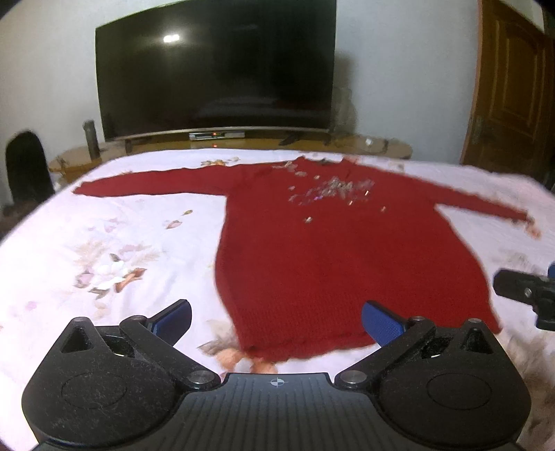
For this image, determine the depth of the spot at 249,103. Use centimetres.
104.0
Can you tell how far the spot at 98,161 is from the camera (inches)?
39.6
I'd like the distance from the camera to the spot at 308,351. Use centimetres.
21.9
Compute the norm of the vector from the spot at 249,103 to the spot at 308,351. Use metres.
1.095
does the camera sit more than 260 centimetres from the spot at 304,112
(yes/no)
No
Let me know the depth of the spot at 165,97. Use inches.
39.0
